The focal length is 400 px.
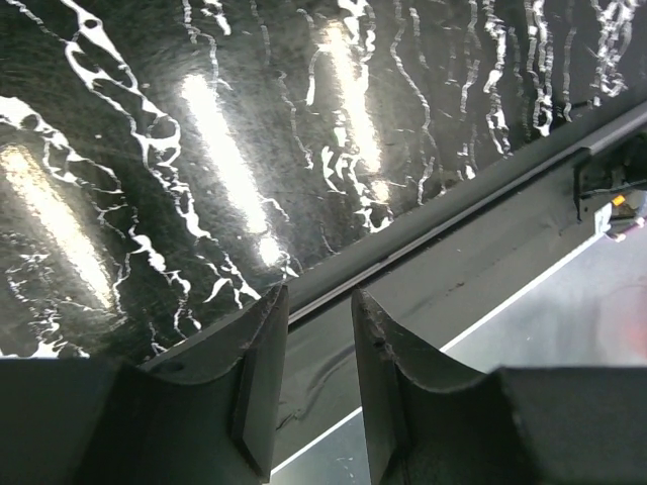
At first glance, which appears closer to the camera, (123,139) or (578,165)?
(123,139)

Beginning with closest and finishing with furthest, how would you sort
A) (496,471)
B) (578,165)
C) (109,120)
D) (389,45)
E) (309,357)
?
(496,471) < (109,120) < (389,45) < (309,357) < (578,165)

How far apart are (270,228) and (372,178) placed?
9.3 cm

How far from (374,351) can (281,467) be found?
33.5 cm

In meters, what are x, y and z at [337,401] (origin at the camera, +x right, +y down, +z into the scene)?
(0.011, 0.147, 0.371)

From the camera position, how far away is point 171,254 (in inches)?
10.35

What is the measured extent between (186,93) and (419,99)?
180 mm

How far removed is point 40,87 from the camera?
205 millimetres

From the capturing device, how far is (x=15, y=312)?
0.231 meters

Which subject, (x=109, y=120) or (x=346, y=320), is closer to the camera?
(x=109, y=120)

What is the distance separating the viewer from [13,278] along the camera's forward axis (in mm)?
225

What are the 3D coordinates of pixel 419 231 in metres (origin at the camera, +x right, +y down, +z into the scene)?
(0.086, -0.013, 0.361)

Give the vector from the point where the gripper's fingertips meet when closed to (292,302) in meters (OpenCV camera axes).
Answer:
(-0.024, 0.027, 0.172)

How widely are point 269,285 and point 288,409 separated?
0.396ft

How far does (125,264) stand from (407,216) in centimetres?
22.6

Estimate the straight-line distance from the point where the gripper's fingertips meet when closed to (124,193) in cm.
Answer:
15.9

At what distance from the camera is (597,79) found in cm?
41.2

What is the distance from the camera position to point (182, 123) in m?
0.242

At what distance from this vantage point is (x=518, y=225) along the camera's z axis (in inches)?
16.50

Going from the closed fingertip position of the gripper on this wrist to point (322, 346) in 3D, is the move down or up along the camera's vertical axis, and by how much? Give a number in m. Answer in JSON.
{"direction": "down", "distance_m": 0.068}

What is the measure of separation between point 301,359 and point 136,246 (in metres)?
0.165

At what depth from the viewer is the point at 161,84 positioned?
230mm

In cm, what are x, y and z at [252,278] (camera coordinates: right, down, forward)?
(-5.5, 2.4, 29.6)

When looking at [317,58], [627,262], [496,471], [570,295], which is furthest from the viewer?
[627,262]

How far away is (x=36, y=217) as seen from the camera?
0.222 metres

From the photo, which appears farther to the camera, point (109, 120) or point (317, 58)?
point (317, 58)

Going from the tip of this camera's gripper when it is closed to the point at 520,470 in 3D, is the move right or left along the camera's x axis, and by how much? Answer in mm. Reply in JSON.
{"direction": "right", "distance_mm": 17}
